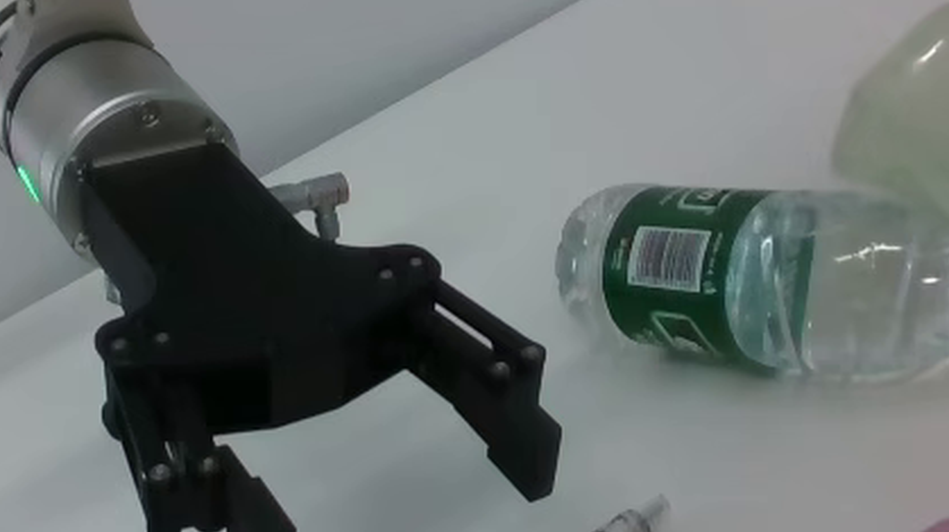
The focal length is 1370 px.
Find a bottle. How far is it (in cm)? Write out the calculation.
Pixel: (823, 286)
Opposite edges: (805, 373), (811, 192)
Size in pixels = sqrt((811 - 805)**2 + (373 - 192)**2) = 181 px
True size ~ 5.9 cm
Distance from the camera = focal length * true size / size in pixels = 1370 * 5.9 / 181 = 44.7 cm
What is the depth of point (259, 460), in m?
0.581
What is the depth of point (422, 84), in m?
0.921
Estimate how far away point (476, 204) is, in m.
0.708
